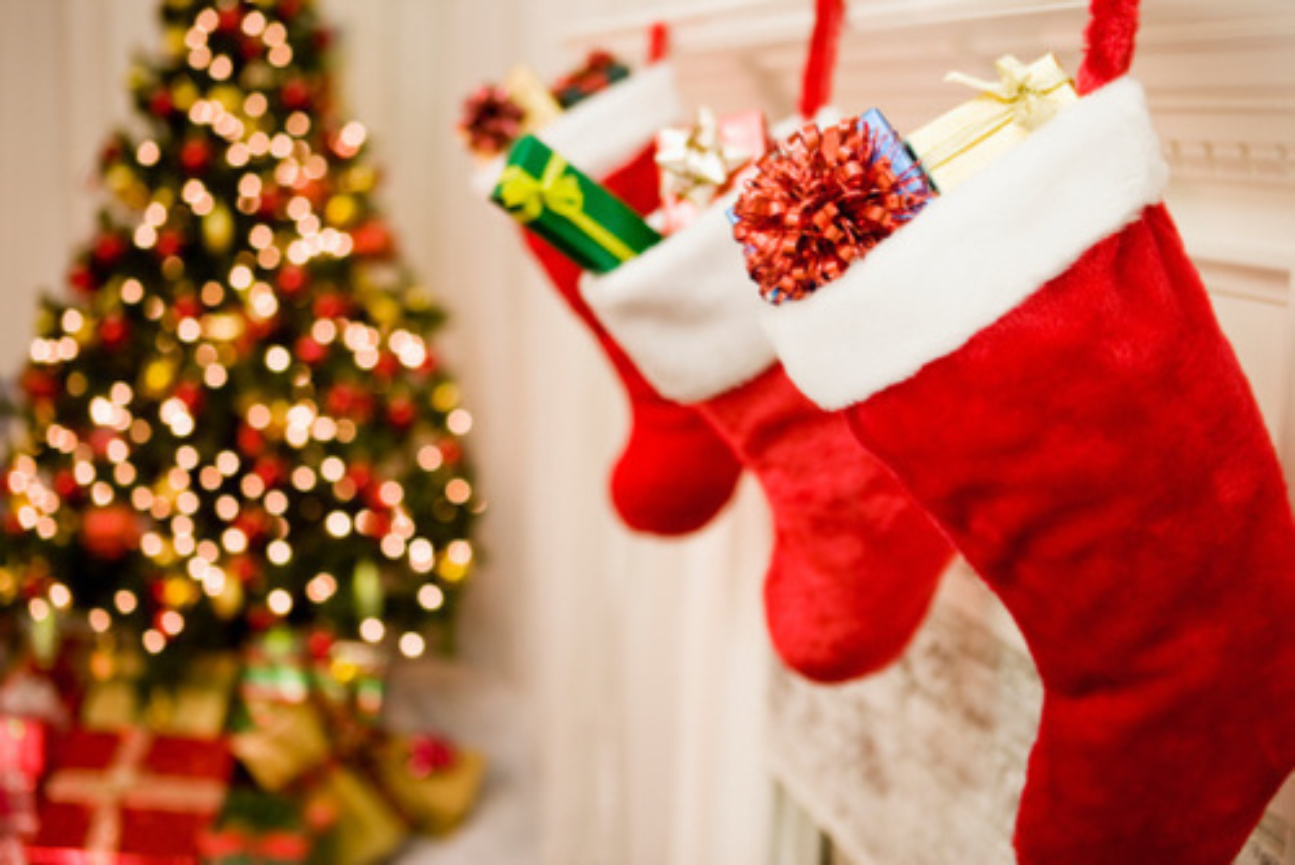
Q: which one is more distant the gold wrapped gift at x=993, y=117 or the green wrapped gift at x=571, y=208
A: the green wrapped gift
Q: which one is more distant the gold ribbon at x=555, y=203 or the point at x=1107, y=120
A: the gold ribbon at x=555, y=203
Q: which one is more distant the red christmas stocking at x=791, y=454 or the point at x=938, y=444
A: the red christmas stocking at x=791, y=454
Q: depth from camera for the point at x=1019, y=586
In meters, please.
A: approx. 1.046m
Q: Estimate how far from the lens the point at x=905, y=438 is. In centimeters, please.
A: approx. 101.7cm
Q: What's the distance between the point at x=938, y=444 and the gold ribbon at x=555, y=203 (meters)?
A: approx. 0.310m
